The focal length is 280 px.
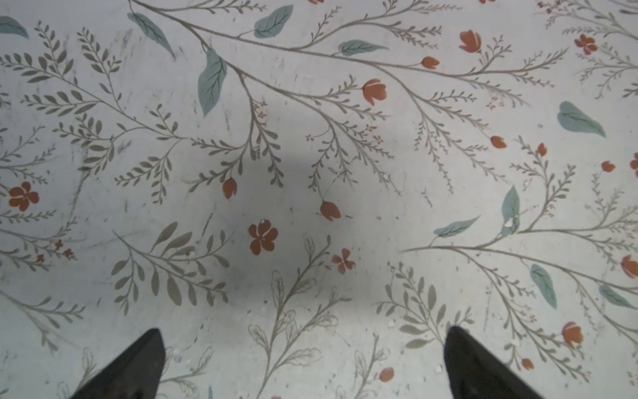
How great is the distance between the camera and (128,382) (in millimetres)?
76

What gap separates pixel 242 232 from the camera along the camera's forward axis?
0.499ft

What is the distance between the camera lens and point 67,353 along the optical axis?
5.30 inches

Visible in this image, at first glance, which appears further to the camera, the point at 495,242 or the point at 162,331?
the point at 495,242

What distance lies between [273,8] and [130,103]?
10.3 cm

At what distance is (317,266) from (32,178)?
0.160 metres

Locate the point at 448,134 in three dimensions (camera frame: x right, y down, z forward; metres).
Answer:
(0.078, -0.037, 0.174)

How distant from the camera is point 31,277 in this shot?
13.7 cm

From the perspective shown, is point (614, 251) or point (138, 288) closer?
point (138, 288)

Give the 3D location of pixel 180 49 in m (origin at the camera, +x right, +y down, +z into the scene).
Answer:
(-0.084, -0.085, 0.162)

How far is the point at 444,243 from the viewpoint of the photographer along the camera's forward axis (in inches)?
6.45

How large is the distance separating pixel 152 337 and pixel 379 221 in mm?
116

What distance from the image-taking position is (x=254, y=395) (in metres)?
0.142

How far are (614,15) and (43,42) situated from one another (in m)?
0.371

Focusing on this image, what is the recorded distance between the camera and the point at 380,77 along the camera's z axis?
0.174 meters

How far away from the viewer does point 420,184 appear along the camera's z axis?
0.167 meters

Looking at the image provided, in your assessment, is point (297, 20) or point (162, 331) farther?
point (297, 20)

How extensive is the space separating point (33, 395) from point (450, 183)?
9.23 inches

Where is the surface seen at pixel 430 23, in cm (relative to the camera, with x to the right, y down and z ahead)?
(7.3, -10.8, 18.4)

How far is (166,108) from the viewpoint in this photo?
0.156 meters

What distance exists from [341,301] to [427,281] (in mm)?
48
